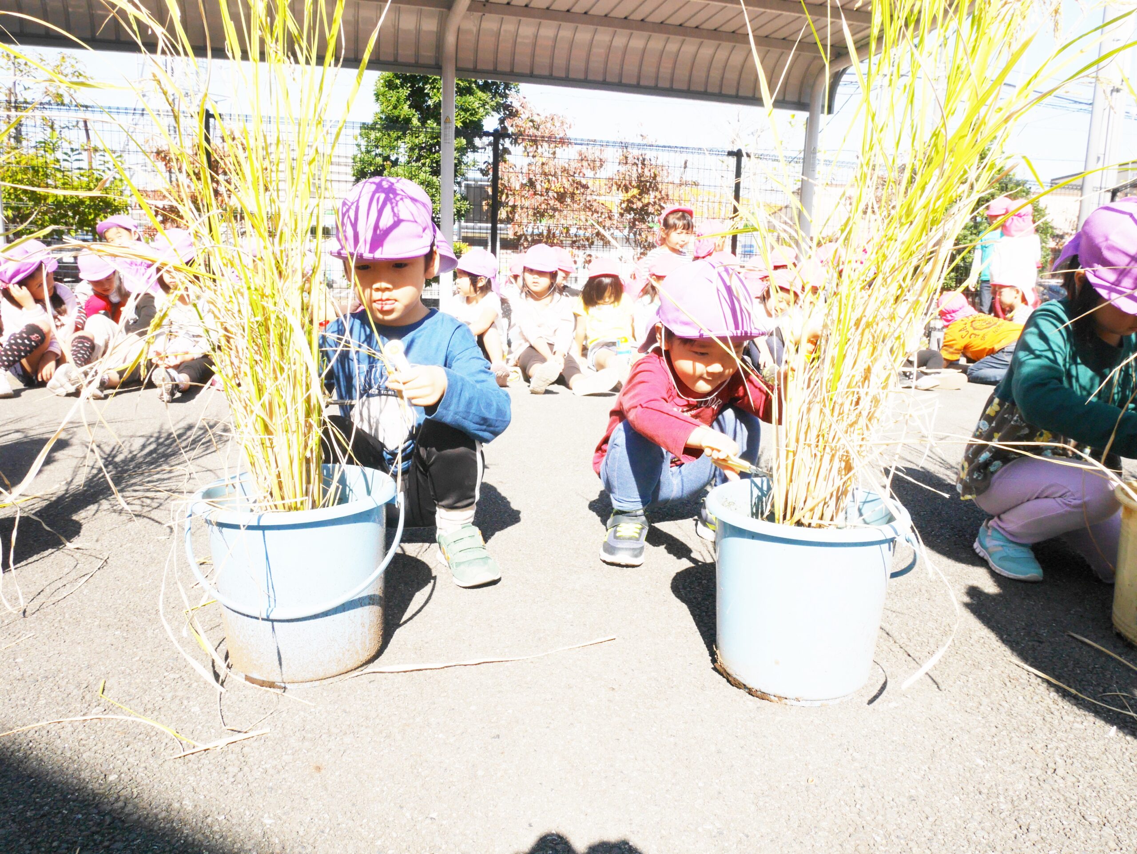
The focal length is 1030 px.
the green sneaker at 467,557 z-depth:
1.72 metres
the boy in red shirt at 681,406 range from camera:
1.78 metres
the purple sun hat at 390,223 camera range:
1.60 metres
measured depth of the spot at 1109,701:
1.40 metres
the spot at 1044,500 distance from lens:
1.73 metres
